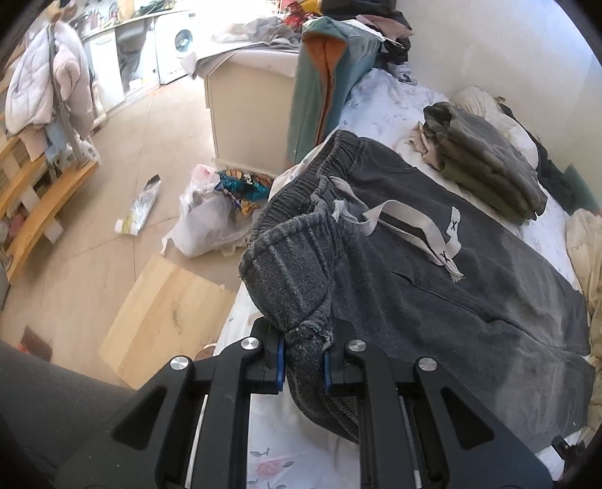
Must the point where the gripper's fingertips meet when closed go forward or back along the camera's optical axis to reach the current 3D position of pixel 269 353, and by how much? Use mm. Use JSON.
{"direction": "back", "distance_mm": 52}

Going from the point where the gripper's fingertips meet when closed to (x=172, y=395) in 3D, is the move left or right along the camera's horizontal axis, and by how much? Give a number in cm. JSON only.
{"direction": "left", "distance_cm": 3.8}

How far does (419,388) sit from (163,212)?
3.026 ft

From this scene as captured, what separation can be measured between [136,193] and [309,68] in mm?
903

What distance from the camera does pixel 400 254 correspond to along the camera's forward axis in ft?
0.835

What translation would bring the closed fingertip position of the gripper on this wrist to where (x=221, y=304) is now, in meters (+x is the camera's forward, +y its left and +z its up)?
(0.372, 0.184, -0.108)

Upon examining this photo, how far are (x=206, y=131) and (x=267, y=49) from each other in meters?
0.797

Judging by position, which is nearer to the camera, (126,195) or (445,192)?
(445,192)

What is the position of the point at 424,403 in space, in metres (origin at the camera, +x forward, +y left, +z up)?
(0.050, -0.037, -0.049)

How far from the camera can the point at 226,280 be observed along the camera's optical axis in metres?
0.675

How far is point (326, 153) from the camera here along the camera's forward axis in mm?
281

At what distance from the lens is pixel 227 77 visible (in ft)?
1.609

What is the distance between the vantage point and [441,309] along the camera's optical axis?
0.730ft

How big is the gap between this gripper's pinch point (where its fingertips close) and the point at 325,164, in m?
0.197

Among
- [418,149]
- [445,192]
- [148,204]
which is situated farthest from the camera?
[148,204]

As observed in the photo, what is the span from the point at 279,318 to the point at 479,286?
30.8 centimetres

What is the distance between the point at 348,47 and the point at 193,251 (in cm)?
66.0

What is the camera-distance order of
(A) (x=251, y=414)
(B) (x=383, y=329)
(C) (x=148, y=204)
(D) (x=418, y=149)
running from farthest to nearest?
(C) (x=148, y=204), (D) (x=418, y=149), (B) (x=383, y=329), (A) (x=251, y=414)

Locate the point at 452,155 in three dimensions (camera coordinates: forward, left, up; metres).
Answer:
(0.329, -0.271, 0.157)

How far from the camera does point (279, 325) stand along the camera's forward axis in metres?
0.088

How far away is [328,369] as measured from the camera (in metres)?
0.071

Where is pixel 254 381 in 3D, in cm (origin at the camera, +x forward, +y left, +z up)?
(6.7, 1.6, -4.7)

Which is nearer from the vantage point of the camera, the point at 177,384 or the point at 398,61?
the point at 177,384

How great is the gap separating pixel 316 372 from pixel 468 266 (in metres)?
0.290

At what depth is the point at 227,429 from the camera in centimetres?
4.2

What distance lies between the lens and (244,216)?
0.701m

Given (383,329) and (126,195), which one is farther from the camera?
(126,195)
